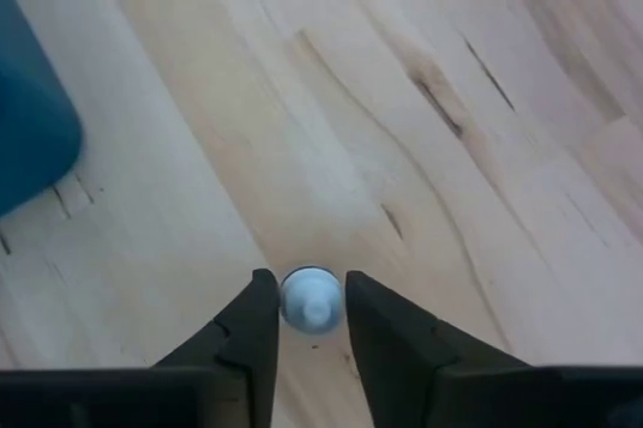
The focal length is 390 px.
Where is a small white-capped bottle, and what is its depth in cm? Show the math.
Position in the image: (312, 289)
Endpoints: (312, 266), (312, 333)
Size in pixels = 333 - 266 = 67 px
True size ~ 1.8 cm
Distance from the camera = focal length * true size / size in pixels = 390 * 1.8 / 67 = 10.5 cm
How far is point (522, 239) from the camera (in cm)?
13.1
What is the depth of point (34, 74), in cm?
11.5
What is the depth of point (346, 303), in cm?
10.4
